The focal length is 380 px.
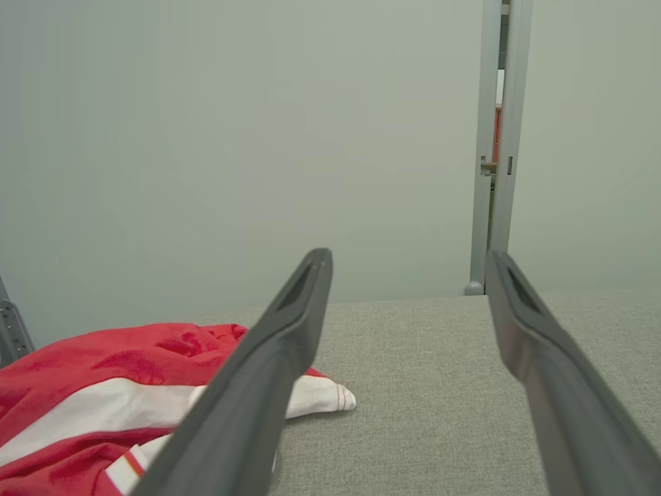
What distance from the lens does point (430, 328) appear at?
40.2 centimetres

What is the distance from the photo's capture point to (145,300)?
2.782ft

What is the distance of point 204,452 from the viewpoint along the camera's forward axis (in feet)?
0.197

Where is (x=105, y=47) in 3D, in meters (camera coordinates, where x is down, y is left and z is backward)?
(-0.332, 0.367, -0.675)

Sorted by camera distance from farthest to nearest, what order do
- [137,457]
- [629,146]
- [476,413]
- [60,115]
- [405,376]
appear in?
[60,115] > [629,146] > [405,376] > [476,413] > [137,457]

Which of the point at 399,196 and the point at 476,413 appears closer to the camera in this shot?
the point at 476,413

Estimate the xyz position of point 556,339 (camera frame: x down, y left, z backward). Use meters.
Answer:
(0.018, -0.045, -0.070)

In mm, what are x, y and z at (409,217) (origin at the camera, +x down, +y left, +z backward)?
(-59, -154, -724)

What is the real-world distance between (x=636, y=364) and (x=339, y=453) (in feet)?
0.896

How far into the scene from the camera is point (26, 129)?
742mm

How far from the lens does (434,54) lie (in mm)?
615

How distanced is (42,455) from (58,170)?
2.270 feet

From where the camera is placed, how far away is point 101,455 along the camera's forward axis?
0.222 meters

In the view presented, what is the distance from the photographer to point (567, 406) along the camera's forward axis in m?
0.059

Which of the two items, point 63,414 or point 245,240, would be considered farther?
point 245,240

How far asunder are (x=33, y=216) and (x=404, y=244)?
708 mm

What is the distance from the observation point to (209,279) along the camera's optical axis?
2.675ft

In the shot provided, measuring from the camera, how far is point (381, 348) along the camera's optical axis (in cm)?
37.6

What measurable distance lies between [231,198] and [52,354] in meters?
0.494

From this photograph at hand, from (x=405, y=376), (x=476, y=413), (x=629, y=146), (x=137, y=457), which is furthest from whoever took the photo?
(x=629, y=146)

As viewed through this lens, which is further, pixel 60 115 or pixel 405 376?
pixel 60 115

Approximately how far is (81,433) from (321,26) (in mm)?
621

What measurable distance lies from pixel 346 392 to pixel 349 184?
1.542ft
